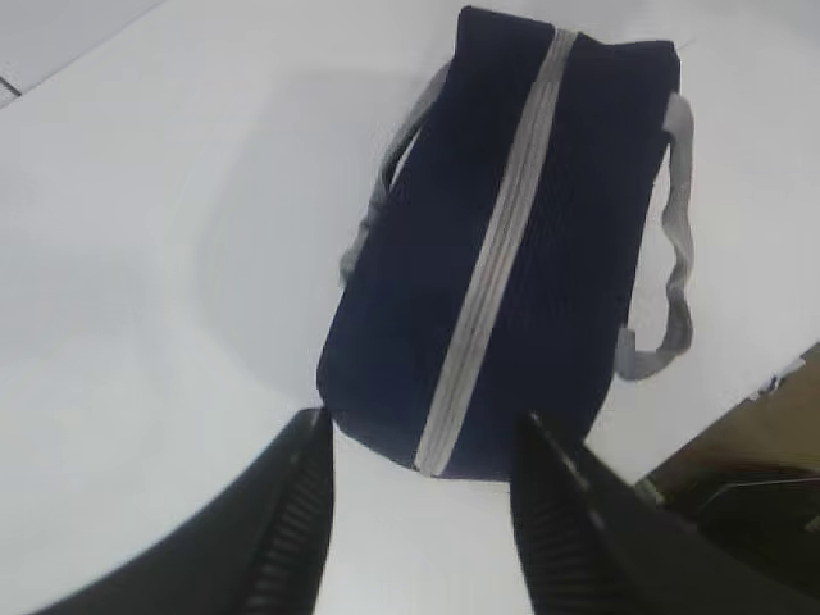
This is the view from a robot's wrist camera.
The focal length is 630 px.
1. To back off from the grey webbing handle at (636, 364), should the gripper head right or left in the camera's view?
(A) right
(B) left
B
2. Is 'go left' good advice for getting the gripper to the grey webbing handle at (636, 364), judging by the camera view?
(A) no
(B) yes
A
